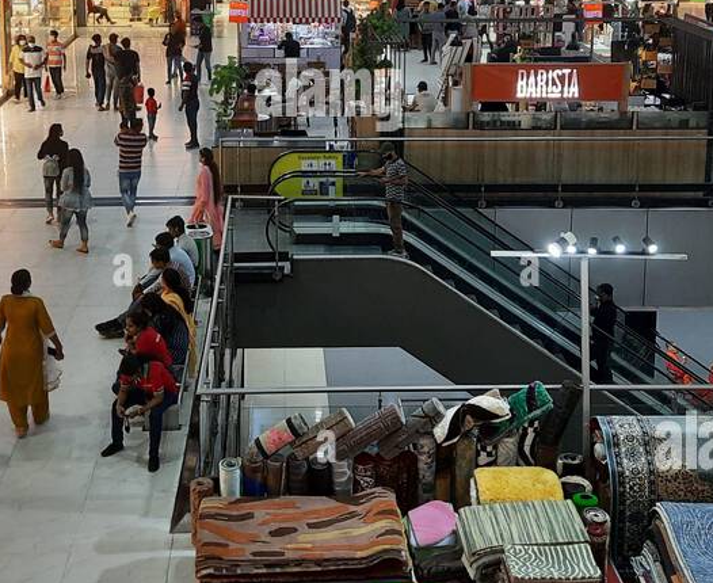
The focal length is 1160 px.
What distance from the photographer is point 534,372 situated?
13.0 metres

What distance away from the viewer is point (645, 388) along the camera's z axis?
24.6ft

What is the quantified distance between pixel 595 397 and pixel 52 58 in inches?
577

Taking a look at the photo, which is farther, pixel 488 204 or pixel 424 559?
pixel 488 204

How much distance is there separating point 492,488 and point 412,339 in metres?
6.70

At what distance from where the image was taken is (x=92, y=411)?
931 centimetres

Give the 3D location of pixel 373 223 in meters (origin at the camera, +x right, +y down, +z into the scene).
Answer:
(0.19, -0.79, 13.15)

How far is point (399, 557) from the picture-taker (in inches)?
215

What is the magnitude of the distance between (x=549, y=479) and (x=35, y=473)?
12.6 ft

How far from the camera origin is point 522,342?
1287 cm

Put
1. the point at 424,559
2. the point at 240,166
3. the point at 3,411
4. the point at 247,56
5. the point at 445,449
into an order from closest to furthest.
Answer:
1. the point at 424,559
2. the point at 445,449
3. the point at 3,411
4. the point at 240,166
5. the point at 247,56

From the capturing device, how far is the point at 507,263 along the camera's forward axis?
1364 centimetres

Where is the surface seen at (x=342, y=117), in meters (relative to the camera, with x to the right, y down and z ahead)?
(-0.20, -2.38, 15.63)

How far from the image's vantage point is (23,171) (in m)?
16.7

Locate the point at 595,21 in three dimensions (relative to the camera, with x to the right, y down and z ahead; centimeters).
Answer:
(514, -582, 2458)

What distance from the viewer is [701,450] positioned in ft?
21.4

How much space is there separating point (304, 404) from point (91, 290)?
447 cm

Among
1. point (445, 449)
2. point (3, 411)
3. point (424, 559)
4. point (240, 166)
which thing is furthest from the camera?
point (240, 166)

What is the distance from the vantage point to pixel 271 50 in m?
20.4

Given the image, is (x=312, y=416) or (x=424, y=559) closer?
(x=424, y=559)

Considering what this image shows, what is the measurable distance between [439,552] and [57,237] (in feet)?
28.5

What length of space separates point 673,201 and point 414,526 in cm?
1075

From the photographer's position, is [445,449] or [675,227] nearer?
[445,449]
